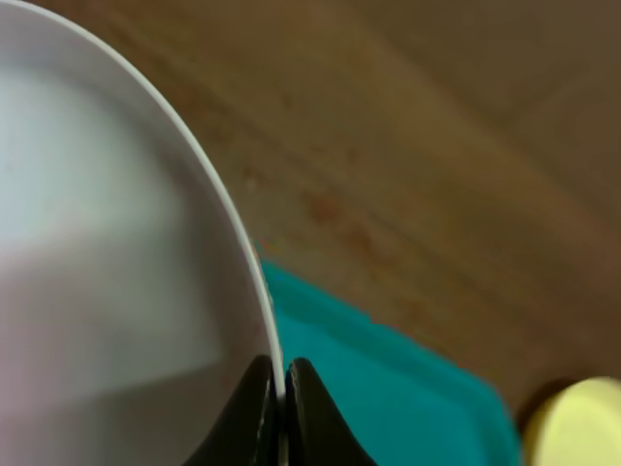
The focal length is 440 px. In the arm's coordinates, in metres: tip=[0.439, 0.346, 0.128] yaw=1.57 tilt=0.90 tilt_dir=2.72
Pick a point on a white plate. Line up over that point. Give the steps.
White plate: at (60, 322)
Where the gripper would land: (154, 383)
Gap right in the picture ≈ -0.043 m
Gap up in the picture ≈ 0.015 m
Picture right, in the arm's axes = (cos(yaw), sin(yaw)) = (cos(1.57), sin(1.57)) = (0.001, 1.000)
Picture up, in the arm's axes = (-sin(yaw), cos(yaw)) = (-1.000, 0.001)
Move = gap right × picture right + gap up × picture up = -0.043 × (0.001, 1.000) + 0.015 × (-1.000, 0.001) = (-0.015, -0.043) m
Target = tip + move = (0.439, 0.346) + (-0.015, -0.043) = (0.424, 0.303) m
Length of the move = √((-0.015)² + (-0.043)²) = 0.046 m
Lined up already (within 0.02 m)? 0.046 ≥ 0.02, so no
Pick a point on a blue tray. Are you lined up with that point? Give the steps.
Blue tray: at (426, 417)
Where the gripper would land: (154, 383)
Gap right in the picture ≈ 0.156 m
Gap up in the picture ≈ -0.017 m
Picture right, in the arm's axes = (cos(yaw), sin(yaw)) = (cos(1.57), sin(1.57)) = (0.001, 1.000)
Picture up, in the arm's axes = (-sin(yaw), cos(yaw)) = (-1.000, 0.001)
Move = gap right × picture right + gap up × picture up = 0.156 × (0.001, 1.000) + (-0.017) × (-1.000, 0.001) = (0.017, 0.156) m
Target = tip + move = (0.439, 0.346) + (0.017, 0.156) = (0.456, 0.502) m
Length of the move = √(0.017² + 0.156²) = 0.157 m
Lined up (within 0.02 m)? 0.157 ≥ 0.02, so no
